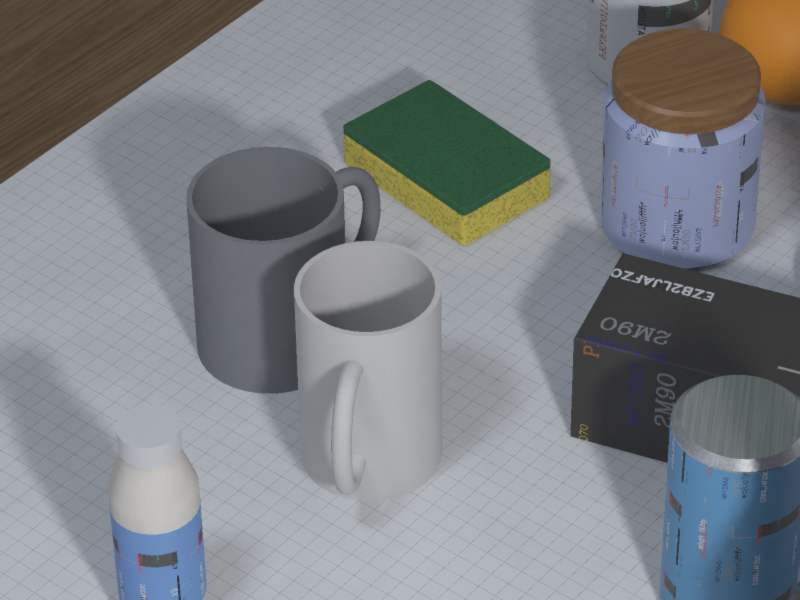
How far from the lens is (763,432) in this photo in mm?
1404

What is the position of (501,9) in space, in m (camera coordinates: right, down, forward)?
(0.062, -0.179, 1.876)

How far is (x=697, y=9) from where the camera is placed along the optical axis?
177.3cm

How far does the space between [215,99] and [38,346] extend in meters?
0.237

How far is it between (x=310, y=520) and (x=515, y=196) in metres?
0.264

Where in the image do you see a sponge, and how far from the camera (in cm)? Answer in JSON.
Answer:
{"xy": [447, 162], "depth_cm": 171.3}

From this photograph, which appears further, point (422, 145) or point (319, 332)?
point (422, 145)

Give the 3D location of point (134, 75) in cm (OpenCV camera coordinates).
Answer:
(-29.2, -24.7, 335.3)

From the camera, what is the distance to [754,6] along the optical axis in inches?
69.16

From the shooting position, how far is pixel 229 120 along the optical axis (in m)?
1.792

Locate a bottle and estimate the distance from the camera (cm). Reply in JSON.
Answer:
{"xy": [155, 510], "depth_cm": 141.9}

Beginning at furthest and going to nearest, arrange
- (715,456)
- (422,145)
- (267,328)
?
1. (422,145)
2. (267,328)
3. (715,456)

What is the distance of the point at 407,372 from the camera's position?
1498 mm

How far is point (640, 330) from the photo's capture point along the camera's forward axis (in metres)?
1.540

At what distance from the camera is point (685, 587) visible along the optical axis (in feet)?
4.766

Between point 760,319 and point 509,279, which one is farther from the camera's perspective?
point 509,279

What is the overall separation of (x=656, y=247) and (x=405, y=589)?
278mm

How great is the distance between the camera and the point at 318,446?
1.537 m

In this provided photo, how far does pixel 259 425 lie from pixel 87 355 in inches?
4.32
